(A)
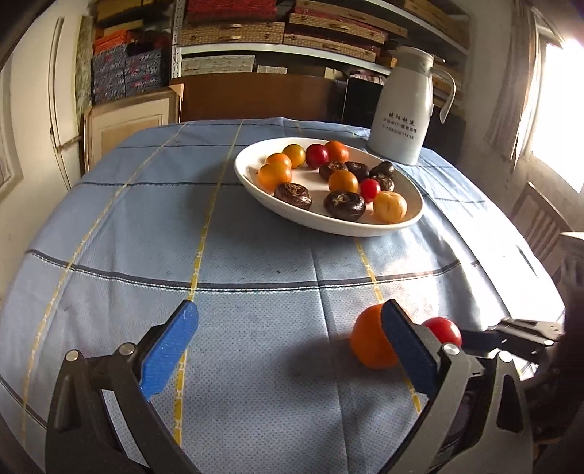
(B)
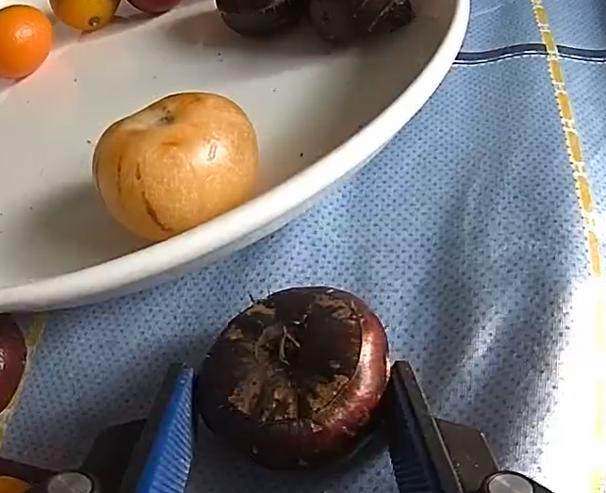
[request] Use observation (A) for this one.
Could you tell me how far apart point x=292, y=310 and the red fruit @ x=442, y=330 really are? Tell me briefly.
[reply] approx 11.2 centimetres
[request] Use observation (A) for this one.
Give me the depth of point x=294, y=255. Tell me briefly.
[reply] Somewhere near 20.8 centimetres.
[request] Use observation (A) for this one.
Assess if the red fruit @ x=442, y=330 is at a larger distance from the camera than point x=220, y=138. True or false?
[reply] false
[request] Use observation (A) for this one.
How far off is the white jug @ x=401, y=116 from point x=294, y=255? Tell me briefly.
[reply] Around 42.5 centimetres.
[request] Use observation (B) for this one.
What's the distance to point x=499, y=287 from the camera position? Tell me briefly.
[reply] Roughly 13.8 centimetres from the viewpoint.
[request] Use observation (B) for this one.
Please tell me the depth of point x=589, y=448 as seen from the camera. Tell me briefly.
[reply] Estimated at 10.9 centimetres.
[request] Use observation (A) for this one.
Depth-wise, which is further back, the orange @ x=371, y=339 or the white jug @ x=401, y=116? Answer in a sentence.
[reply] It's the white jug.
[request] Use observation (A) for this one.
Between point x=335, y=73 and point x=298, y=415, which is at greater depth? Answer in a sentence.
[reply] My answer is point x=335, y=73.
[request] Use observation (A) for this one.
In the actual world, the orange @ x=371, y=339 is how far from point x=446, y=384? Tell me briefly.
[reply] About 7.4 centimetres.
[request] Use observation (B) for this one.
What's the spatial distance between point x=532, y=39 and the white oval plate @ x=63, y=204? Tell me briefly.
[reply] Straight line: 18.1 centimetres.
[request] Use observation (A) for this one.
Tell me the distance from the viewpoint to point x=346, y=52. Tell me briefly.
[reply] Somewhere near 87.2 centimetres.
